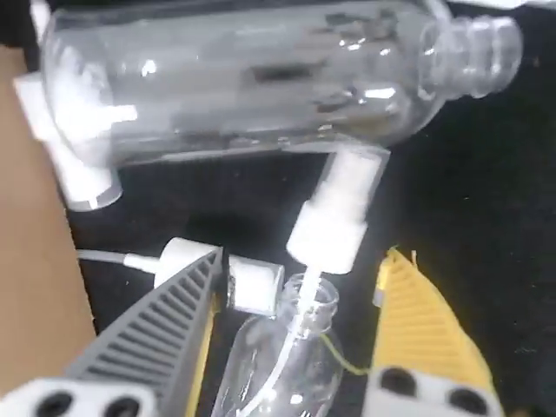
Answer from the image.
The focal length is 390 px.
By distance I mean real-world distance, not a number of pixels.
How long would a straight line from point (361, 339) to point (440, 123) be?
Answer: The actual distance between point (361, 339) and point (440, 123) is close to 9.6 cm.
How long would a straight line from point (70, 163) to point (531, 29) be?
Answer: The actual distance between point (70, 163) and point (531, 29) is close to 14.9 cm.
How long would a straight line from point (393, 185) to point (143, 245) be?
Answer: The actual distance between point (393, 185) and point (143, 245) is close to 10.4 cm.
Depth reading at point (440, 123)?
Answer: The camera depth at point (440, 123) is 13.5 cm.
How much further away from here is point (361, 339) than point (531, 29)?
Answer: Taking point (531, 29) as the reference, point (361, 339) is farther away by 4.9 cm.
